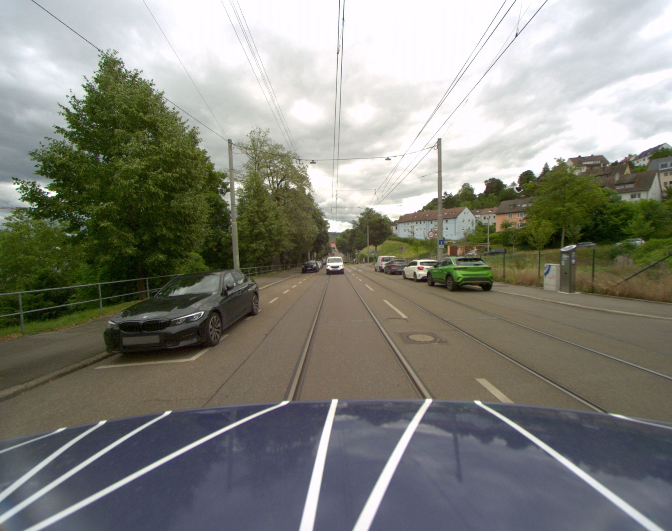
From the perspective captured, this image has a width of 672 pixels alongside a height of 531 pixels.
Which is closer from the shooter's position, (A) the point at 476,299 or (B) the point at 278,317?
(B) the point at 278,317

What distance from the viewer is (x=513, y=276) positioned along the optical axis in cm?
1432

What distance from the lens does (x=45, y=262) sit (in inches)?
1525

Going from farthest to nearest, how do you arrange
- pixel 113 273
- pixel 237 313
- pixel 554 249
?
1. pixel 554 249
2. pixel 113 273
3. pixel 237 313

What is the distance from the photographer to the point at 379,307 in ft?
30.8

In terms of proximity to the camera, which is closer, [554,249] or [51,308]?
[51,308]

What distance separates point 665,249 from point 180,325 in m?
41.1

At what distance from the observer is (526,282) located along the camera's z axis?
43.1 ft

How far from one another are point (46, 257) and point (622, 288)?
64535 millimetres

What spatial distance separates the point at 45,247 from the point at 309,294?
163 feet

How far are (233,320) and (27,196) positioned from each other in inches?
294

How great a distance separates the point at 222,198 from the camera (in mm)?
26565

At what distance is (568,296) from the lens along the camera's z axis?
10.1 meters

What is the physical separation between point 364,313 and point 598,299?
313 inches

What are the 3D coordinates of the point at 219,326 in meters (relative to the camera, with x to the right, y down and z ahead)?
(-2.41, 1.25, 5.73)

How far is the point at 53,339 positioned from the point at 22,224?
52.4 metres

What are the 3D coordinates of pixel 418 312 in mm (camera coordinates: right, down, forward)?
(2510, 1437, 8493)

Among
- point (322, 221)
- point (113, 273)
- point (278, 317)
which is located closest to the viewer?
point (278, 317)

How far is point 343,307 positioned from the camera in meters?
9.34

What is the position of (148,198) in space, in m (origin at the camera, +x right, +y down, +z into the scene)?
(-6.06, -2.15, 8.90)

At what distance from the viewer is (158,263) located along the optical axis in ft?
30.0

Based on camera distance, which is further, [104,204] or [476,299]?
[476,299]

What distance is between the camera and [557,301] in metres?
9.54
